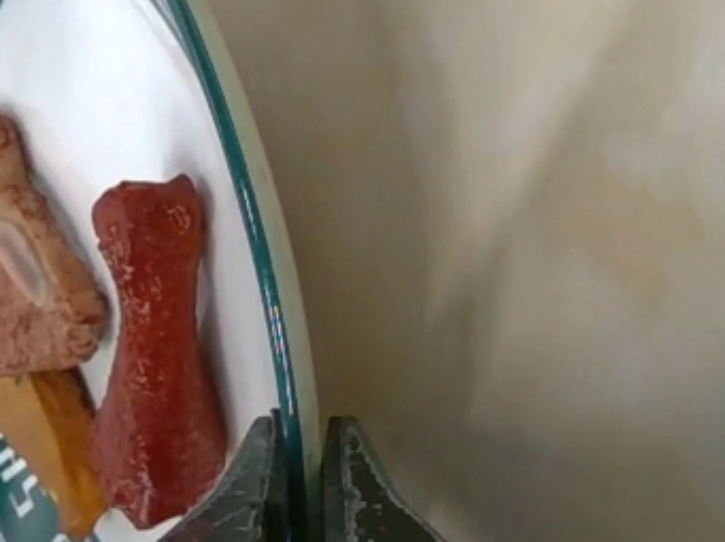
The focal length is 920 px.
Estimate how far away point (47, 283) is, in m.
0.21
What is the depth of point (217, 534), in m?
0.10
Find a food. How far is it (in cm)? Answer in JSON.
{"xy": [160, 428], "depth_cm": 16.3}
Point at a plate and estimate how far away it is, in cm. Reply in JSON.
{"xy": [54, 30], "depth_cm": 19.4}
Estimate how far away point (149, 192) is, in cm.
15.7
